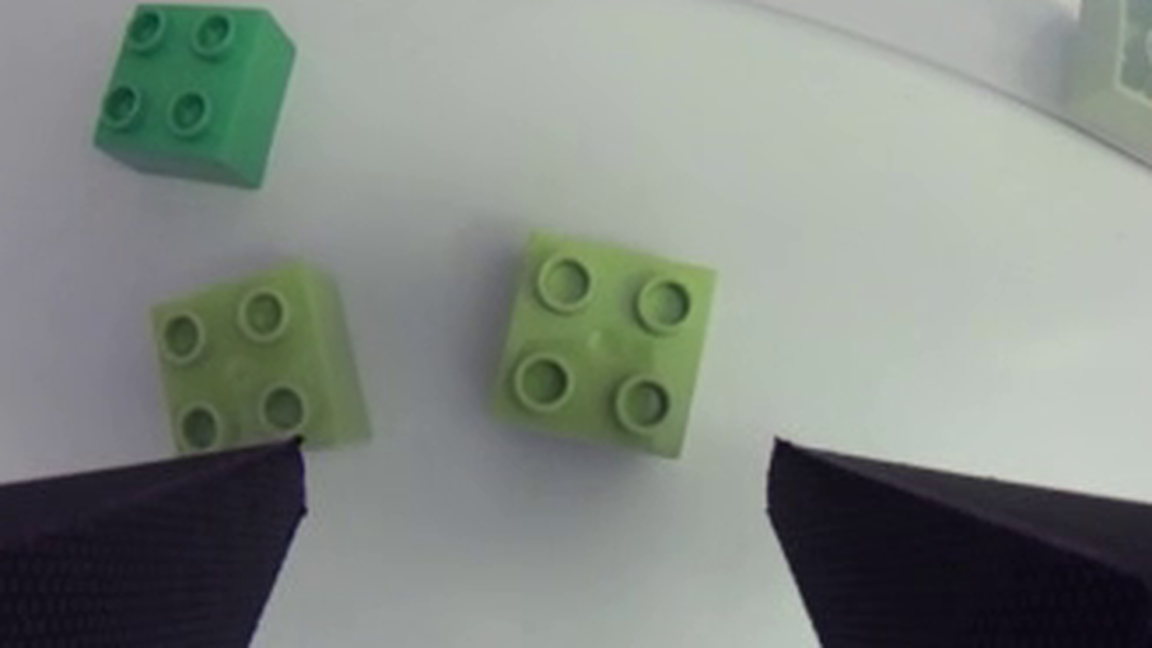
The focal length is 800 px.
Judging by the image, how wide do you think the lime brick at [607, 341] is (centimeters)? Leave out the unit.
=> 3.1
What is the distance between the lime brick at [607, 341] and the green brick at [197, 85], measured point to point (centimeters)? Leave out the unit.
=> 8.9
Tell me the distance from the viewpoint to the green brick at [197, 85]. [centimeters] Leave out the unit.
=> 13.8
